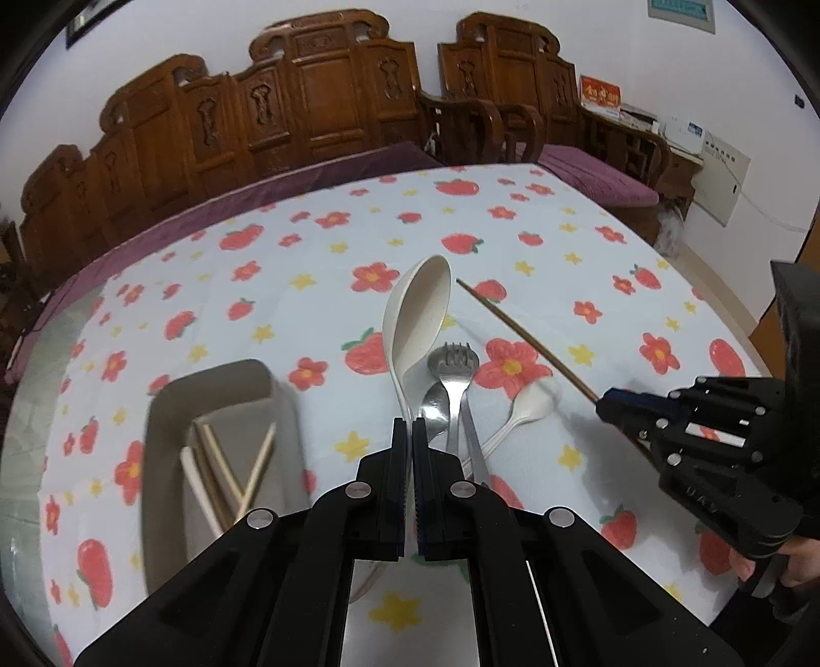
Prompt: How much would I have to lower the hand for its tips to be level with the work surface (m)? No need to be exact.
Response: The tool tip's height over the work surface is 0.10m.

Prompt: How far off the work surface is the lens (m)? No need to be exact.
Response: The camera is 0.22m above the work surface.

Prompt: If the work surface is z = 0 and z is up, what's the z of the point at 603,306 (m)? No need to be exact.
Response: The point at 603,306 is 0.00m above the work surface.

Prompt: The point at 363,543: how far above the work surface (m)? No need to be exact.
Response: The point at 363,543 is 0.14m above the work surface.

